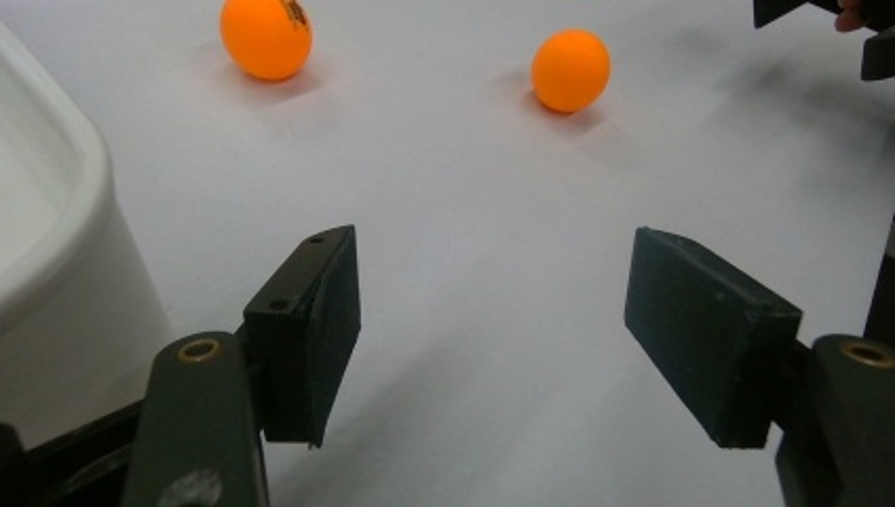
Quick one: is the orange ball at pixel 573,64 under 3 inches wide?
=> yes
